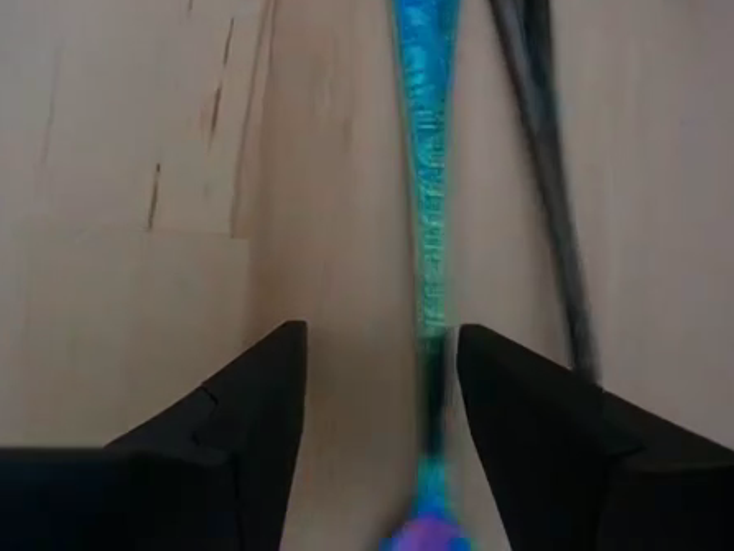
the iridescent blue fork at (427,255) gripper-relative location: Right: 0.8 cm / up: 1.7 cm / forward: 1.1 cm.
planar end effector move to the dark fork at (535,140): Right: 3.3 cm / up: 4.0 cm.
forward gap from the fingertips along the gripper's pointing direction to the dark fork at (535,140): 2.3 cm.
